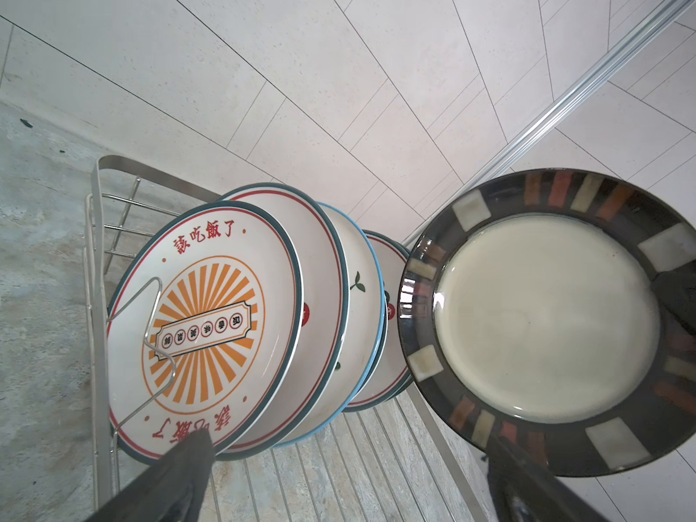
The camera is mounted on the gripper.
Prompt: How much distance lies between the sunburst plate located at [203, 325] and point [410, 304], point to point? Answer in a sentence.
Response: Going straight from the sunburst plate located at [203, 325] to point [410, 304] covers 0.180 meters.

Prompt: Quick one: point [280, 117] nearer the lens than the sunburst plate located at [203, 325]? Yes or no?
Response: no

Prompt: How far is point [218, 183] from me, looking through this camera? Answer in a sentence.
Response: Relative to the camera, point [218, 183] sits at a depth of 0.531 meters.

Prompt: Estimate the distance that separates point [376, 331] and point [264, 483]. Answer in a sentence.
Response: The actual distance between point [376, 331] and point [264, 483] is close to 0.186 meters.

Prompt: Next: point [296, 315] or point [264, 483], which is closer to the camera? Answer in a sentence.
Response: In this photo, of point [296, 315] and point [264, 483], the one closer to the camera is point [296, 315].

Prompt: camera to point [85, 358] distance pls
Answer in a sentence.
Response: From the viewpoint of this photo, point [85, 358] is 0.233 meters away.

